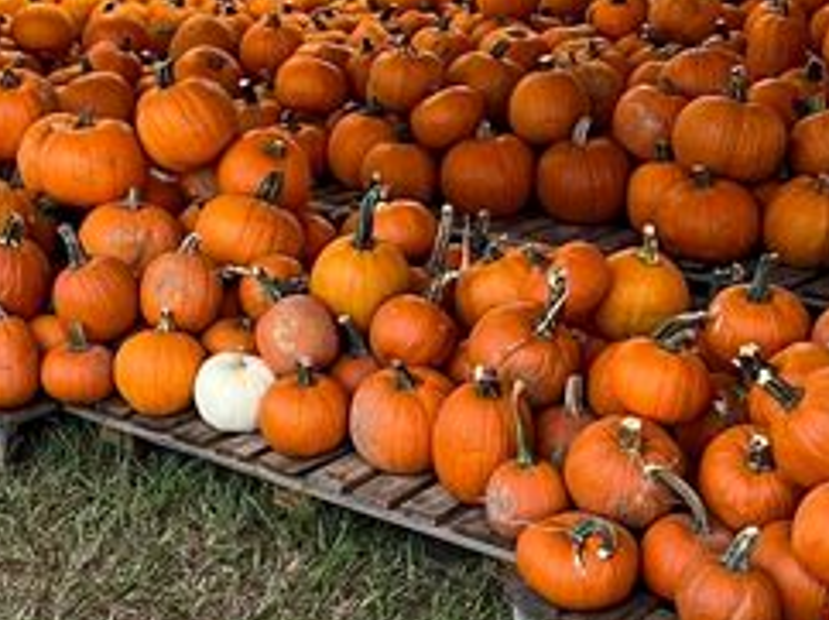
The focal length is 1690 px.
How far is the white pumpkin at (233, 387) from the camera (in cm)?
446.1
